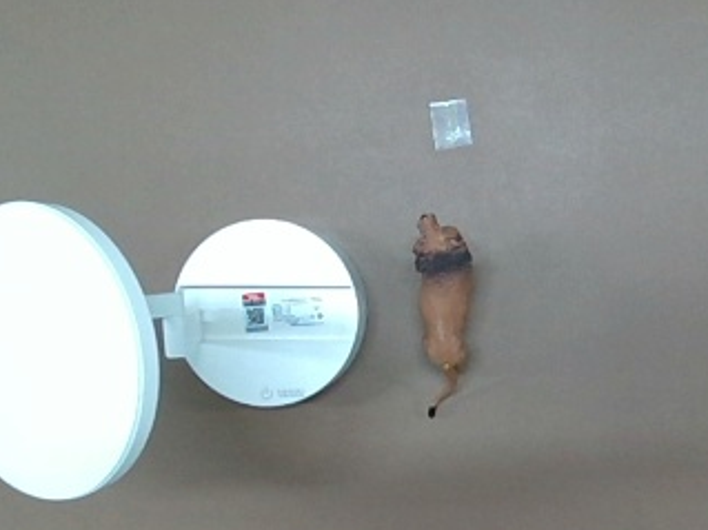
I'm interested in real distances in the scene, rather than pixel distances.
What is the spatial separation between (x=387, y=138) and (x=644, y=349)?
21.5 cm

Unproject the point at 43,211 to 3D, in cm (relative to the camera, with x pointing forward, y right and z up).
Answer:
(34.2, -11.5, 1.9)

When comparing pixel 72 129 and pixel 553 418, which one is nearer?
pixel 553 418

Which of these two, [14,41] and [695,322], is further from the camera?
[14,41]

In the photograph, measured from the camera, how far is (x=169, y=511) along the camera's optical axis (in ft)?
1.939

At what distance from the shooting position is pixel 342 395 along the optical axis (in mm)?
572

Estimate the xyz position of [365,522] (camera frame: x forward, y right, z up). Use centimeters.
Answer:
(56.8, 0.8, -17.3)

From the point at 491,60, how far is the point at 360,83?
0.085 m

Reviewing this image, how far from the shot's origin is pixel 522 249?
0.552 metres

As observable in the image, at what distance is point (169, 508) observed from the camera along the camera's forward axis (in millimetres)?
591

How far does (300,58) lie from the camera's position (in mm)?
577

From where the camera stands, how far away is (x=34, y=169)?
0.607 m

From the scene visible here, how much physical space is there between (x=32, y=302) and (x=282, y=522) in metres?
0.290

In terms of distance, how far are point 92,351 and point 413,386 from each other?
273 millimetres

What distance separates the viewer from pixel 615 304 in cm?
54.2

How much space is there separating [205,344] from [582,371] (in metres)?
0.242

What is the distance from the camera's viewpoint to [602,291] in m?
0.543

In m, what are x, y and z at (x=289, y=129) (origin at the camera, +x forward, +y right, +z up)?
(0.578, -0.039, 0.086)

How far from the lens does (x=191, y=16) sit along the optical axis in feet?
1.933

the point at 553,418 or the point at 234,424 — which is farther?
the point at 234,424

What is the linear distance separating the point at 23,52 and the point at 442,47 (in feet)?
0.903
